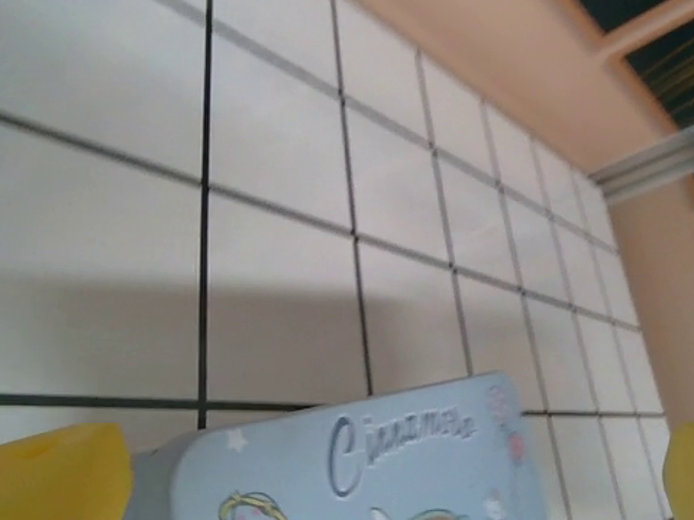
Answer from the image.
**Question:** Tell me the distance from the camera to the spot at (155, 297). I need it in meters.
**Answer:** 0.236

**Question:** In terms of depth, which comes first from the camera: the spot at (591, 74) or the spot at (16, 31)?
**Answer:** spot at (16, 31)

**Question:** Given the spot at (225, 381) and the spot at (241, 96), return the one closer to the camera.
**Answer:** spot at (225, 381)

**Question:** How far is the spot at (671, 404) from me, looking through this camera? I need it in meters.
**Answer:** 0.656

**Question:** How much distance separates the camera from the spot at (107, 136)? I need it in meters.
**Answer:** 0.244

